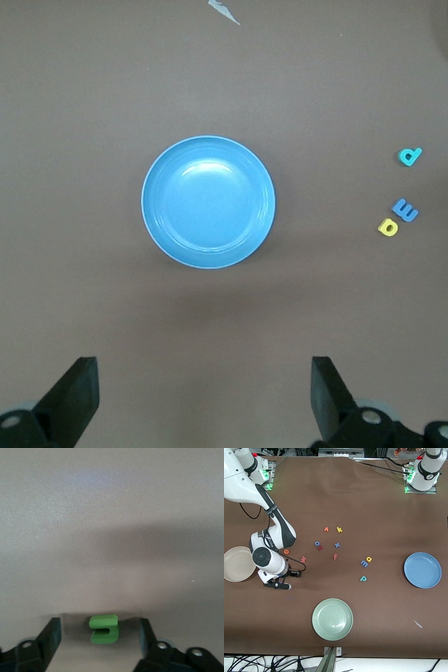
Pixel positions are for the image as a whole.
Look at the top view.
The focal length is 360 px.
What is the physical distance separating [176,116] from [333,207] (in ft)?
0.91

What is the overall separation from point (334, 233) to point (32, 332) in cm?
51.8

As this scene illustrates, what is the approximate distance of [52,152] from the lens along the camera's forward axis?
0.55 metres

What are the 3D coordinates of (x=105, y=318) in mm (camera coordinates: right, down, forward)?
(-194, 155, 589)

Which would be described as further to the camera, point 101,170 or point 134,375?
point 134,375

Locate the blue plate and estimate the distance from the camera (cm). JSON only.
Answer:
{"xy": [208, 202], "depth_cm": 55.3}

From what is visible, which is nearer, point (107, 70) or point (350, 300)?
point (107, 70)

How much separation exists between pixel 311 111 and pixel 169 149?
21.9 cm

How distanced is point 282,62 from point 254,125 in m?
0.10

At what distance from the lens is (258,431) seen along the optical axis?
620 mm

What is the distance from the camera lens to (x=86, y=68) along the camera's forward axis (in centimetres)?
53.1

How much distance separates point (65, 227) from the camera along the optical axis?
567 mm

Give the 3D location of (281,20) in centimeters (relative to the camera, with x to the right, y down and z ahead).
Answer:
(8.3, -29.4, 52.0)

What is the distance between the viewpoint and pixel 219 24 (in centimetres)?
52.2

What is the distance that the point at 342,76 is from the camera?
1.742 ft

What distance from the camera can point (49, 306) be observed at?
1.925ft

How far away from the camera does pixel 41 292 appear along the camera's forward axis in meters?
0.58
